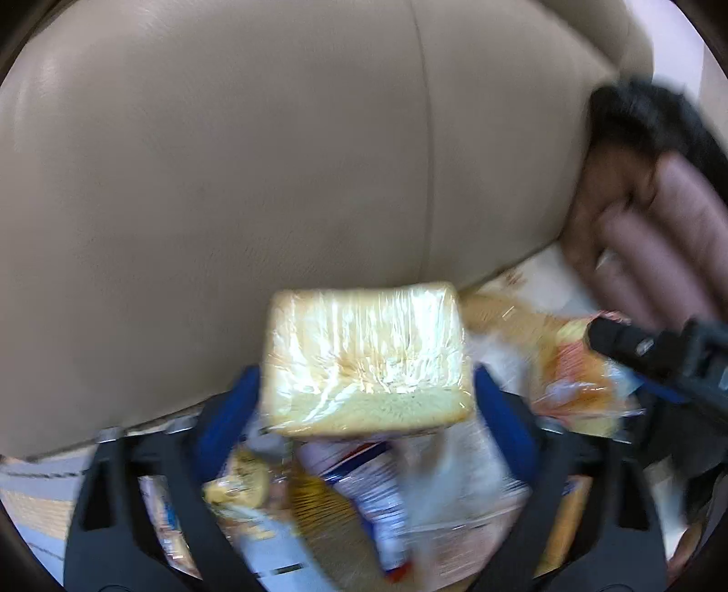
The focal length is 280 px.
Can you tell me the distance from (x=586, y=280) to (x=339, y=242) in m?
0.419

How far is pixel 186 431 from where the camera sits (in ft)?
0.217

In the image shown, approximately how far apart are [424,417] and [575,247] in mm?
453

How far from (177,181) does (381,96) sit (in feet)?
0.417

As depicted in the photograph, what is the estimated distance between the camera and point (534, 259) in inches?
15.27

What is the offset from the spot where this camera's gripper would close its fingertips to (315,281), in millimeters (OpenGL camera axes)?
(-37, 49, -80)

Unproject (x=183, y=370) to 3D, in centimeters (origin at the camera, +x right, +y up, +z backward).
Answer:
(-15.6, -6.0, -20.1)

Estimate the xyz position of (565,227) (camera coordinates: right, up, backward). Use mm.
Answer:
(343, 125, -378)

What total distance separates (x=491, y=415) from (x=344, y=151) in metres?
0.158

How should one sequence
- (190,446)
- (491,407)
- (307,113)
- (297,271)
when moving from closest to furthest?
(190,446), (491,407), (307,113), (297,271)

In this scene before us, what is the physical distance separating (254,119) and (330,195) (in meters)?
0.071

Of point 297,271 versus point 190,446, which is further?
point 297,271

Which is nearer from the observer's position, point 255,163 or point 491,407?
point 491,407

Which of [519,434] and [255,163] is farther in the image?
[255,163]

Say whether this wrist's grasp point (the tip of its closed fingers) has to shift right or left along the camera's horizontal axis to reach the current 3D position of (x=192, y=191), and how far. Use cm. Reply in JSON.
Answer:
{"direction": "left", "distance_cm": 9.3}

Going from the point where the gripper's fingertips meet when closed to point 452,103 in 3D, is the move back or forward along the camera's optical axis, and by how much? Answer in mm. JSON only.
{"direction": "forward", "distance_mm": 30}

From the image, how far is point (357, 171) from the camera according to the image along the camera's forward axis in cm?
16.8

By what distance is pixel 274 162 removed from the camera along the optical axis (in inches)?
5.43

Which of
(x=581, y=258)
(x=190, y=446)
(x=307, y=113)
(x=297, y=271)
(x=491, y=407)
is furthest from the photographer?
(x=581, y=258)

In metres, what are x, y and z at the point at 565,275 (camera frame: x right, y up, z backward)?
(0.331, 0.040, -0.375)

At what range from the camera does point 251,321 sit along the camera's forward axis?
0.673 ft

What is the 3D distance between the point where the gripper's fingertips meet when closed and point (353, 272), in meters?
0.112

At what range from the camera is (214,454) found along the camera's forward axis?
69mm

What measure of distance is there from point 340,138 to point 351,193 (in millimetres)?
41

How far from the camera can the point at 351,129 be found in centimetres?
14.5

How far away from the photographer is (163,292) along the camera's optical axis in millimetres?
147

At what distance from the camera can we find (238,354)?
0.727ft
